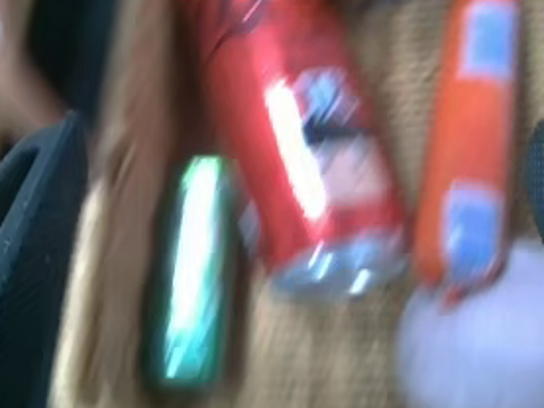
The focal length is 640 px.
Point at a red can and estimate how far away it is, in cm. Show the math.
Location: (289, 108)
Opposite edges: (216, 125), (356, 78)
Size in the image = √((356 − 216)² + (125 − 78)²) = 148 px
Actual size ≈ 5.4 cm
Depth = focal length × actual size / size in the image = 640 × 5.4 / 148 = 23.4 cm
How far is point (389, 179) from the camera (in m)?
0.219
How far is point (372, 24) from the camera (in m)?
0.294
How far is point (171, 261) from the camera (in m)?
0.245
